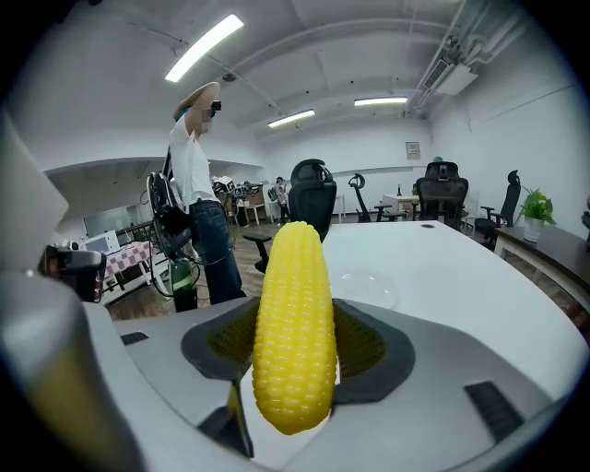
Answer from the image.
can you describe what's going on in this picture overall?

it's a wide fisheye view of an office-like room with white walls, long ceiling lights and several black office chairs. a gripper in the foreground is holding a yellow corn cob near a white table. someone in a white top and jeans stands on the left with an arm raised to their head, and there's another person further back.

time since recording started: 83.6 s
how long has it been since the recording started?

it's been 83.6 s since the recording started.

Could you figure out which of the surface at (365, 297) and the surface at (334, 122) is farther away? Answer in a sentence.

Of the surface at (365, 297) and the surface at (334, 122), the one sitting further away is the surface at (334, 122).

Say the depth of the surface at (186, 229). Answer in feet. Answer in a sentence.

Relative to the camera, the surface at (186, 229) sits at a depth of 1.8 ft.

How much further from the camera does the surface at (283, 197) appear to be than the surface at (345, 358), in feet? Answer in a sentence.

The surface at (283, 197) is farther from the camera than the surface at (345, 358) by 14.4 ft.

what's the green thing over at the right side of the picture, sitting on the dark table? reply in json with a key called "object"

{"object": "potted plant"}

How much distance separates the camera from the yellow corn cob seen at (293, 323), in feet? Answer in a sentence.

Relative to the camera, the yellow corn cob seen at (293, 323) sits at a depth of 0.3 ft.

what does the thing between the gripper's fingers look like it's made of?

shiny plastic, by the look of it

